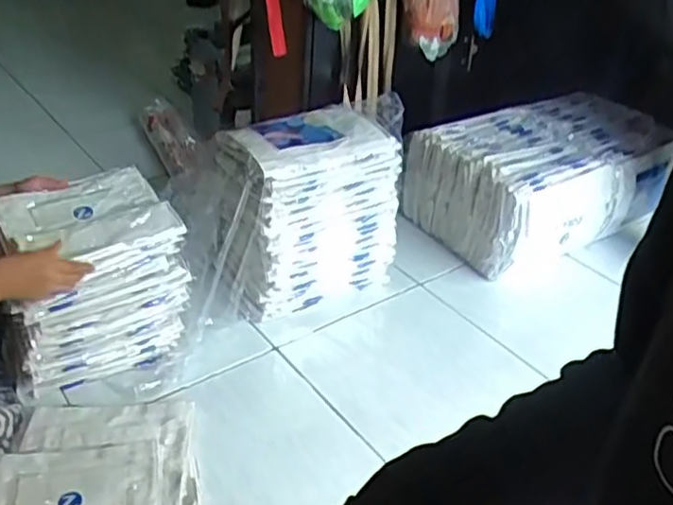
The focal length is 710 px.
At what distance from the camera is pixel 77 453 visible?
1161 millimetres

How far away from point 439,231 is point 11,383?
985 mm

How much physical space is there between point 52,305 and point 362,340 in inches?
24.89

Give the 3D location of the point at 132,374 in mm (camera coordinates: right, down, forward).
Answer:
(-393, 234, 1354)

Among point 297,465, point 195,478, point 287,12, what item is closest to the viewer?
point 195,478

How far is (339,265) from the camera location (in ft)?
4.857

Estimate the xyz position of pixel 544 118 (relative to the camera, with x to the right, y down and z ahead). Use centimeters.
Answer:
(51.4, -33.0, 175.9)

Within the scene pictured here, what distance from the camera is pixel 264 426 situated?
4.309 ft

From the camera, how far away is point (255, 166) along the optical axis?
128.4 centimetres

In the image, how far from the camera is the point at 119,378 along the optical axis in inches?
53.04

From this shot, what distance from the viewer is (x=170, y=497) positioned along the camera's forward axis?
109.9 centimetres

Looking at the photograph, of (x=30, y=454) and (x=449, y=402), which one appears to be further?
(x=449, y=402)

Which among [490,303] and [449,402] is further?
[490,303]

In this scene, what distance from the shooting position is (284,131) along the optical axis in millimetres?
1422

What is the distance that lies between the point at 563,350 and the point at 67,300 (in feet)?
3.370

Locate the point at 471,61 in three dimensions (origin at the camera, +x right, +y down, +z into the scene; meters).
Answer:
(0.331, -0.469, 1.751)

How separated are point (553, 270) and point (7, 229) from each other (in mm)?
1173

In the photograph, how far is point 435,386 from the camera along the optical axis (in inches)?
58.12

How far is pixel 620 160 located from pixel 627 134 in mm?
124

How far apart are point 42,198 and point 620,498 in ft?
4.078

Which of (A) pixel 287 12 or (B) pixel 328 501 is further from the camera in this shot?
(A) pixel 287 12

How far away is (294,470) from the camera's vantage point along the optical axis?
1.258 metres

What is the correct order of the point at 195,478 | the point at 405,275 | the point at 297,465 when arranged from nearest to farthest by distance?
the point at 195,478 → the point at 297,465 → the point at 405,275
